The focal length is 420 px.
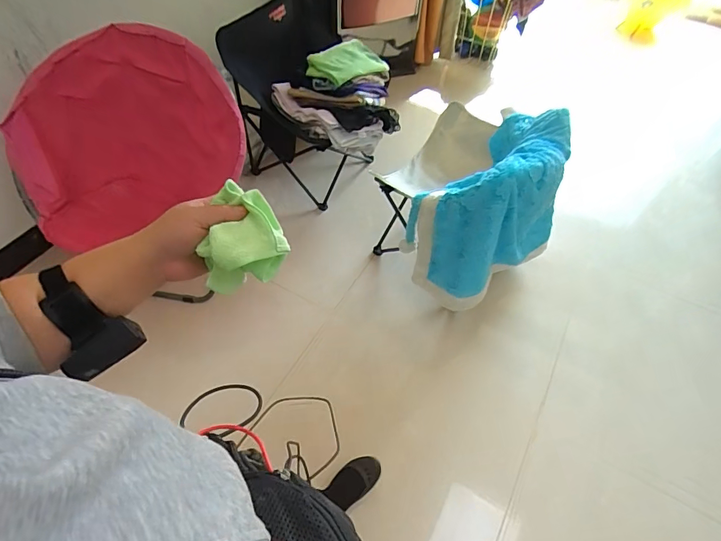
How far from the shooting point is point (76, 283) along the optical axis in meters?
0.401

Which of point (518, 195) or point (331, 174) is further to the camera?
point (331, 174)

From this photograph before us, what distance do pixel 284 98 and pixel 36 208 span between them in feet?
3.137

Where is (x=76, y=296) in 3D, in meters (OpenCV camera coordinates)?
(-0.267, 0.024, 0.397)

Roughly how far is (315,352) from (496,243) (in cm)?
92.7

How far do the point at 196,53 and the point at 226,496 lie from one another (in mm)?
1434

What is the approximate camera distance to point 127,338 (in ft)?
1.336

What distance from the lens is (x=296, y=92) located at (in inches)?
65.32

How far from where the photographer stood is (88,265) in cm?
40.9

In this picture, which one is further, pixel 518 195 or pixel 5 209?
pixel 5 209

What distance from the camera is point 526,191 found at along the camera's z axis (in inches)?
45.66

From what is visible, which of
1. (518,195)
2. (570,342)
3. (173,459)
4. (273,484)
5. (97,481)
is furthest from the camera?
(570,342)

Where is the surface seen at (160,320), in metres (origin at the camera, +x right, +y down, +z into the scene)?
(-0.822, 0.206, 1.730)

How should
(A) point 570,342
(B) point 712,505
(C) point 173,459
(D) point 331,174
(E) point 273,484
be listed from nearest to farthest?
(C) point 173,459 → (E) point 273,484 → (B) point 712,505 → (D) point 331,174 → (A) point 570,342

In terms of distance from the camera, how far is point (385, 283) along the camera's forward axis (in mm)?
1720

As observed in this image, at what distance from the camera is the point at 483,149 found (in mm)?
1484

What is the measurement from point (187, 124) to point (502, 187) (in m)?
1.088

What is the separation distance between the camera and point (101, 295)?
16.11 inches

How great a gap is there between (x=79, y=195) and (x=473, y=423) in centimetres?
213.3

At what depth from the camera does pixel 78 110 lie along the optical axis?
1.405 meters

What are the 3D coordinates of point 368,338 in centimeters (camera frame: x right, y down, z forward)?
(3.3, 29.1, 180.6)

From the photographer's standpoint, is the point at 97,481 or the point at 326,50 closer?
the point at 97,481

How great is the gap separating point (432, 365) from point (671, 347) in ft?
3.696
